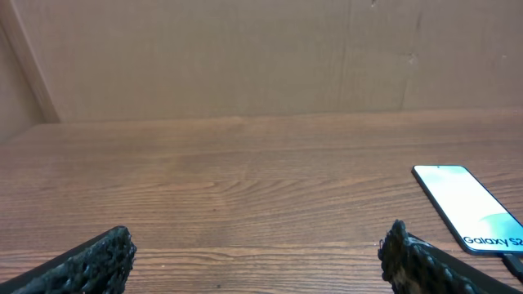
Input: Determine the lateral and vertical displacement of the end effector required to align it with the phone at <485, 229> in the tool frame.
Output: The gripper should go 25.1 cm right and 14.0 cm down.
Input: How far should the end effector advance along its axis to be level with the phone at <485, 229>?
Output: About 15.5 cm, forward only.
